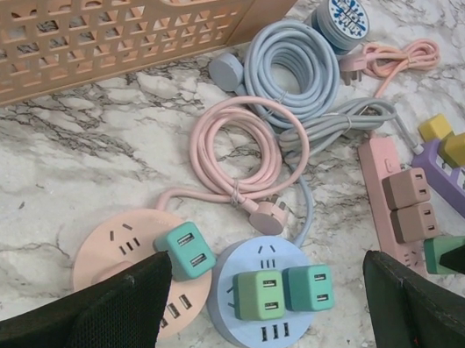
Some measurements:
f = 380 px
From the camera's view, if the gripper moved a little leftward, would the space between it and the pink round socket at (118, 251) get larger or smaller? Smaller.
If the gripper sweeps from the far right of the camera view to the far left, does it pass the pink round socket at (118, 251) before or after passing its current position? After.
